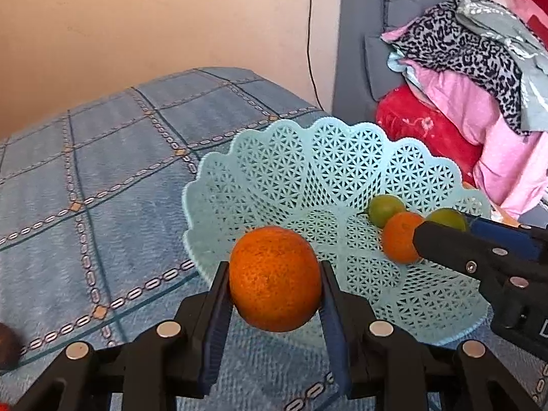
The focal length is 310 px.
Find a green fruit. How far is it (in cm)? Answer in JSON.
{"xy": [383, 206], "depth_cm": 23.2}
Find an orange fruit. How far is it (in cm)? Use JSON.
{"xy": [273, 266], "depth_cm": 9.7}
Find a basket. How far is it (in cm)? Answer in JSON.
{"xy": [310, 181], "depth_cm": 27.1}
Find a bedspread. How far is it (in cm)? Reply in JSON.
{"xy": [54, 234], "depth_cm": 23.9}
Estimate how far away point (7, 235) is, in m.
0.230
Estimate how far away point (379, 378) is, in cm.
6.4
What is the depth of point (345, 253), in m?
0.222
